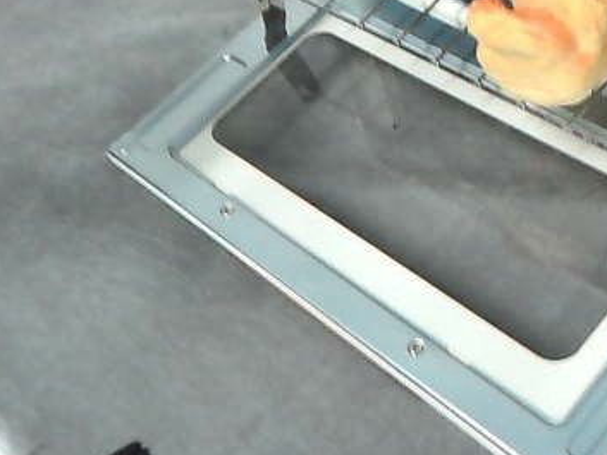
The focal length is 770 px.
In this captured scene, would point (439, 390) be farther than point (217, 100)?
No

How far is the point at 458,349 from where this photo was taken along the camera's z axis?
32.3cm

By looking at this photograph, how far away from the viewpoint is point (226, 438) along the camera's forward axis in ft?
1.188

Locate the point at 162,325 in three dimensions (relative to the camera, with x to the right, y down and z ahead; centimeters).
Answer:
(-7.2, 5.1, 40.9)

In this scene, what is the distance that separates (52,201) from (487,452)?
29.8cm

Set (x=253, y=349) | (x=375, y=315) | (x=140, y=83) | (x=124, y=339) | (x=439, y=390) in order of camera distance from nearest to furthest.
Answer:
(x=439, y=390)
(x=375, y=315)
(x=253, y=349)
(x=124, y=339)
(x=140, y=83)

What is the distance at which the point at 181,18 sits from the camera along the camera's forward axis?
1.786 feet

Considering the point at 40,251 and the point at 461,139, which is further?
the point at 40,251

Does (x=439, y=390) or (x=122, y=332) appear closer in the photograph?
(x=439, y=390)

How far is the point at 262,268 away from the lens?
0.375m

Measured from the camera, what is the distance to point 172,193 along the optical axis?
1.362ft

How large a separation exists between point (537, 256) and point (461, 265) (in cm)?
3.7

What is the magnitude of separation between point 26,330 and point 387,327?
0.207 metres

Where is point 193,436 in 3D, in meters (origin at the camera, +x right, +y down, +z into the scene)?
(-0.052, 0.099, 0.367)

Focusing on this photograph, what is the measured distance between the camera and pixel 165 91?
0.509 meters

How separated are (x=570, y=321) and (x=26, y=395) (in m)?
0.273

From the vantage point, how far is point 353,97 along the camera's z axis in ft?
1.511

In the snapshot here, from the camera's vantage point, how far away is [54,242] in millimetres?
463

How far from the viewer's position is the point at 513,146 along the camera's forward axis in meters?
0.406

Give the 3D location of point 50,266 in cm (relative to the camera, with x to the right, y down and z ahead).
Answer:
(-14.0, 2.3, 45.4)

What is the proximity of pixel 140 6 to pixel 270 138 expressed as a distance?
16.9 centimetres

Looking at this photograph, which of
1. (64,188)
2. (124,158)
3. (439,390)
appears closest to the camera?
(439,390)

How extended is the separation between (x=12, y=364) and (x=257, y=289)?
0.134m
